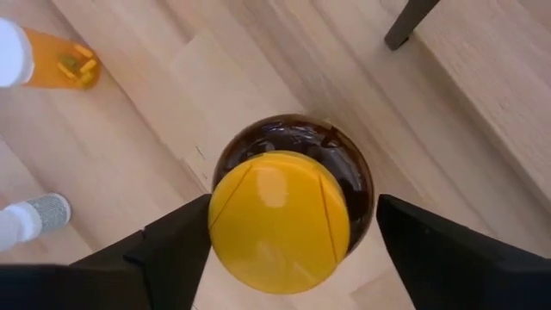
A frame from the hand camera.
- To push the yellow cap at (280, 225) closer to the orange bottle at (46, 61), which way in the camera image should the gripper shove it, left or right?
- left
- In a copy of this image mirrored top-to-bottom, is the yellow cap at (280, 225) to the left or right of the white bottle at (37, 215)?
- right
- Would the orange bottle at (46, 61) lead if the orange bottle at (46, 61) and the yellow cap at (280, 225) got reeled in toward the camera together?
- no
